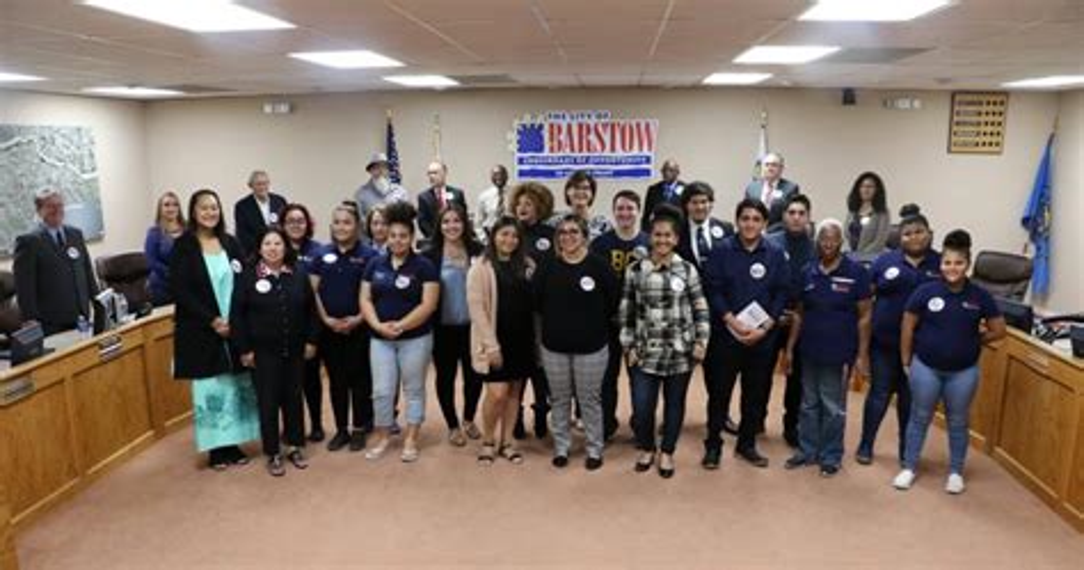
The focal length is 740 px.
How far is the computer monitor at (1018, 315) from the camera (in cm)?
400.4
